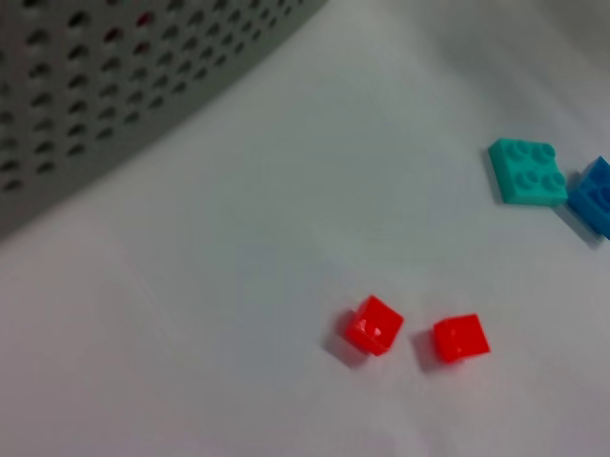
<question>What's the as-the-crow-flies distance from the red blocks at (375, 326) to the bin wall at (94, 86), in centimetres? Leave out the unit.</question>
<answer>12.5</answer>
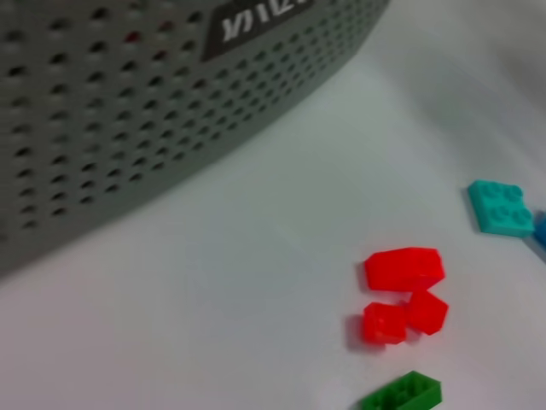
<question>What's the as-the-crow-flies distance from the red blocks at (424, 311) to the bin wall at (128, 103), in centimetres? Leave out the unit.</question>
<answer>16.7</answer>
